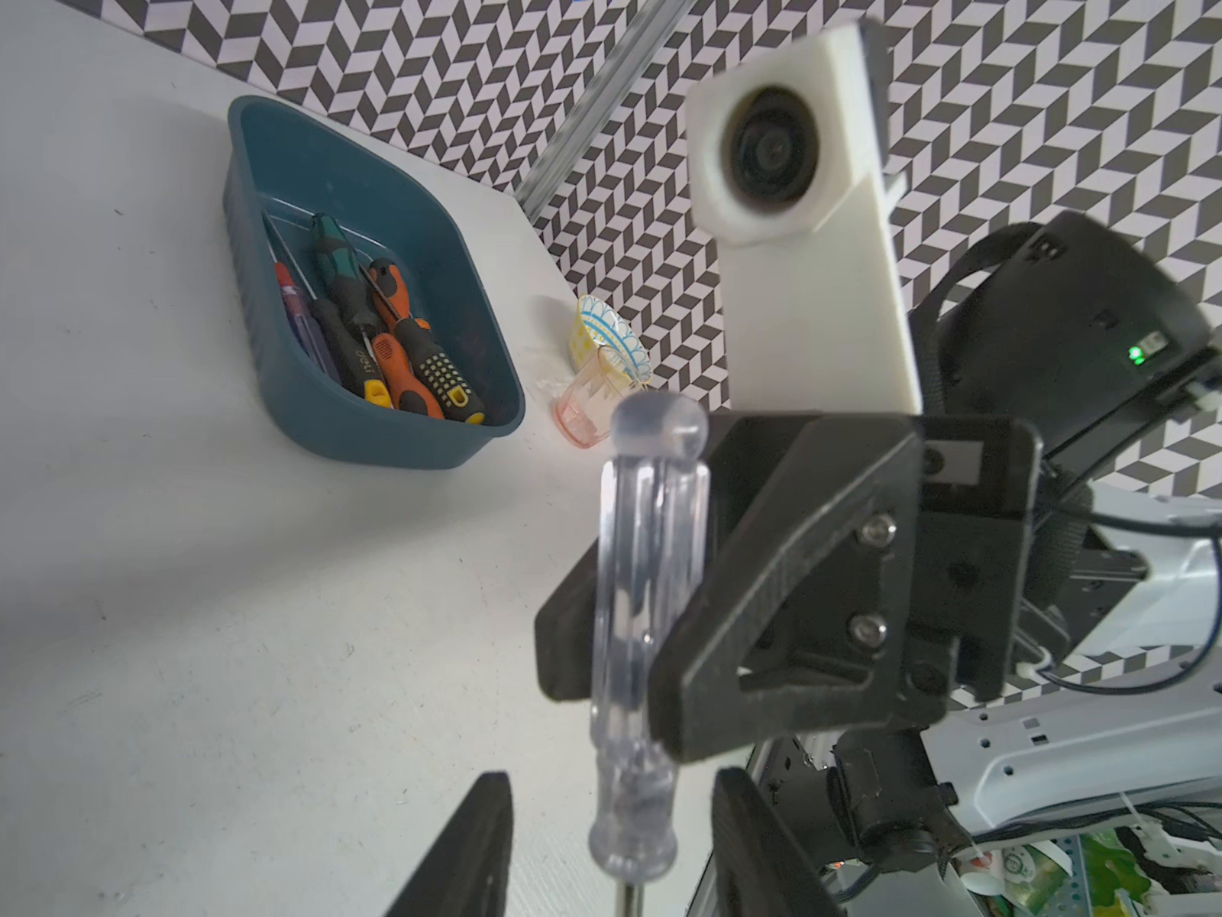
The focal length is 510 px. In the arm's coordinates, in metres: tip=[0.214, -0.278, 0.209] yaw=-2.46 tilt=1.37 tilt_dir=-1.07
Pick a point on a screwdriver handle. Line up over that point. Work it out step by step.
Screwdriver handle: pixel (640, 540)
Spot straight below the gripper: (577, 771)
Gap right in the picture ~ -0.015 m (measured parallel to the ground, though from here the point appears right of the landing spot)
Gap up in the picture ~ 0.023 m
Picture right, in the arm's axes = (cos(yaw), sin(yaw)) = (cos(-2.46), sin(-2.46)) = (-0.777, -0.630)
Picture up, in the arm's axes = (-sin(yaw), cos(yaw)) = (0.630, -0.777)
Move = gap right * picture right + gap up * picture up = -0.015 * (-0.777, -0.630) + 0.023 * (0.630, -0.777) = (0.026, -0.008) m
Goal = tip + move = (0.214, -0.278) + (0.026, -0.008) = (0.240, -0.286) m
Length of the move = sqrt(0.026**2 + (-0.008)**2) = 0.027 m
Lined up before the move (within 0.02 m)? 0.027 >= 0.02, so no
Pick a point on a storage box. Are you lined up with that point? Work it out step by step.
Storage box: pixel (304, 398)
Spot straight below the gripper: (577, 771)
Gap right in the picture ~ -0.073 m
Gap up in the picture ~ 0.205 m
Picture right, in the arm's axes = (cos(yaw), sin(yaw)) = (cos(-2.46), sin(-2.46)) = (-0.777, -0.630)
Picture up, in the arm's axes = (-sin(yaw), cos(yaw)) = (0.630, -0.777)
Move = gap right * picture right + gap up * picture up = -0.073 * (-0.777, -0.630) + 0.205 * (0.630, -0.777) = (0.186, -0.113) m
Goal = tip + move = (0.214, -0.278) + (0.186, -0.113) = (0.400, -0.391) m
Length of the move = sqrt(0.186**2 + (-0.113)**2) = 0.218 m
Lined up (within 0.02 m)? 0.218 >= 0.02, so no
